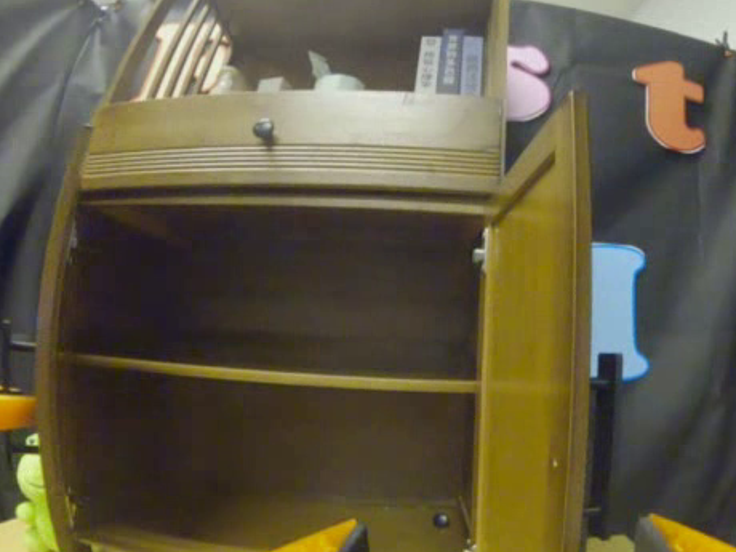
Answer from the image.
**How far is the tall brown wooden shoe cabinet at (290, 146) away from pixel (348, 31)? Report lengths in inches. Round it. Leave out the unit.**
24

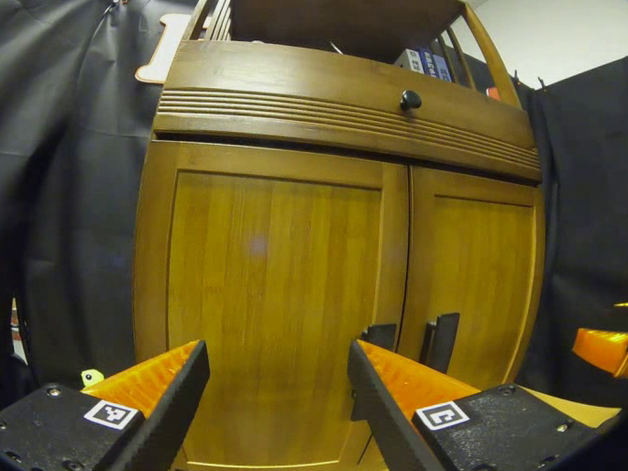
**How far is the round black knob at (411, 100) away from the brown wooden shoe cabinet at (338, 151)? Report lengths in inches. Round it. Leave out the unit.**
4

